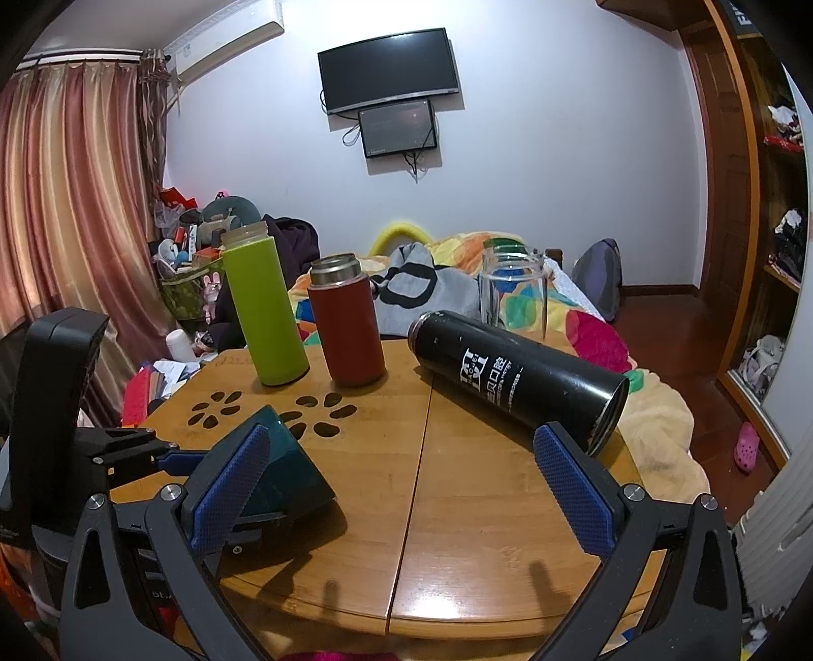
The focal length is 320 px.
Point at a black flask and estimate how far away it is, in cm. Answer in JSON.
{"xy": [518, 377], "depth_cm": 20.6}
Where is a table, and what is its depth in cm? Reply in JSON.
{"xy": [457, 534], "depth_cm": 15.7}
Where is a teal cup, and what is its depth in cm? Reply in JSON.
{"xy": [289, 473], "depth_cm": 14.6}
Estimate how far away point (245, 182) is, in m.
1.708
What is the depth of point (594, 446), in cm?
17.0
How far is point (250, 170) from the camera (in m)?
1.664
